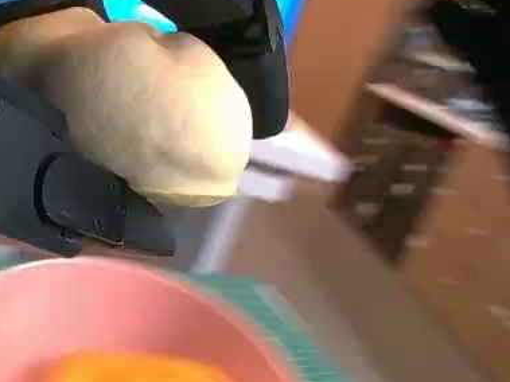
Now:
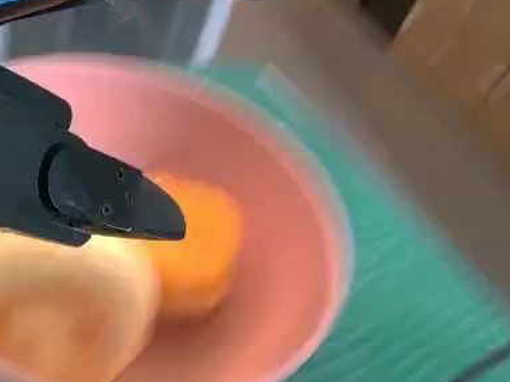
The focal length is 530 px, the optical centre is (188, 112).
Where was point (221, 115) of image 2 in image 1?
[213, 310]
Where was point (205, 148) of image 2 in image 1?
[198, 342]
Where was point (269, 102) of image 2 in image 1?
[263, 310]
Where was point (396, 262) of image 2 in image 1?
out of view
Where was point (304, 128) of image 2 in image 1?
[297, 337]
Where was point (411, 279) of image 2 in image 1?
out of view
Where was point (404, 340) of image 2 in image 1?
out of view
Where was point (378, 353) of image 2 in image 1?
out of view
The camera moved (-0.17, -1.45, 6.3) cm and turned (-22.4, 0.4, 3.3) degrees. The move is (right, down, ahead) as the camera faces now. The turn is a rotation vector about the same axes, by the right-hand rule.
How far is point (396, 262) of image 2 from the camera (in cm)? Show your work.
In image 1: out of view, so can't triangulate
Estimated depth ≈ 40.7 cm
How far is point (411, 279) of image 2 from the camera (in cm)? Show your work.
In image 1: out of view, so can't triangulate
Estimated depth ≈ 39.7 cm
